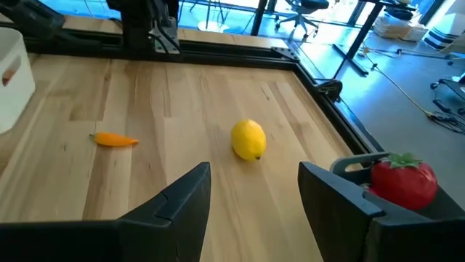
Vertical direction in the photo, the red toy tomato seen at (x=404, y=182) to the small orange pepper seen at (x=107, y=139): up.
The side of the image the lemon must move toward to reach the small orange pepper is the left.
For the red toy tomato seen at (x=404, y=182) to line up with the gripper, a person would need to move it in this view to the left.
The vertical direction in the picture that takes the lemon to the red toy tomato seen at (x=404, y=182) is down.
